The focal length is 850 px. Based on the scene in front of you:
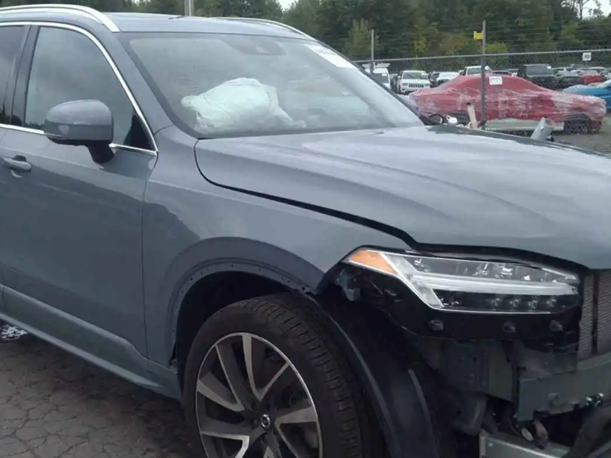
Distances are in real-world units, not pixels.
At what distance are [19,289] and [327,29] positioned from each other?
62.0 m

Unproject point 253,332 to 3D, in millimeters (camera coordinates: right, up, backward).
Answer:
(-174, -341, -2792)

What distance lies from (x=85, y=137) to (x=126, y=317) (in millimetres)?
739

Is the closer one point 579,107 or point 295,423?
point 295,423

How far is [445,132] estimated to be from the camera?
396cm

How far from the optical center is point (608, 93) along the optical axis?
82.3ft

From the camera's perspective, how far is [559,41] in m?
43.2

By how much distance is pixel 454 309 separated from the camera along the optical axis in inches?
94.3

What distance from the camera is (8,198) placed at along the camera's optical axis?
3961 mm

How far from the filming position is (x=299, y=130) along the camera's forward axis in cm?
361

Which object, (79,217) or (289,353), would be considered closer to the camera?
(289,353)

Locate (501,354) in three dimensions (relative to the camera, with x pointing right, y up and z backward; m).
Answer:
(0.57, -0.36, -2.49)

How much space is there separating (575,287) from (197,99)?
69.4 inches

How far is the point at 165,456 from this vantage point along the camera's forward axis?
11.9 feet

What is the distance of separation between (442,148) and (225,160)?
2.86 feet

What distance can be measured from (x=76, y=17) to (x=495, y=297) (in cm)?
247

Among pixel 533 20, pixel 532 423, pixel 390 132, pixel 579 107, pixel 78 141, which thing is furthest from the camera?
pixel 533 20

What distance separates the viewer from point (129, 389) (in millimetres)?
4385

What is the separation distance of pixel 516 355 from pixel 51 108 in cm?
227

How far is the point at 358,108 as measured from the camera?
4.07 meters

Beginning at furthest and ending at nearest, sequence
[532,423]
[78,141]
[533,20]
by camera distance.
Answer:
[533,20]
[78,141]
[532,423]

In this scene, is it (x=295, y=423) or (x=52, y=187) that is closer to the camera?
(x=295, y=423)

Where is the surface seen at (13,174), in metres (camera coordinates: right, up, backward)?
(-1.37, 0.26, -3.91)
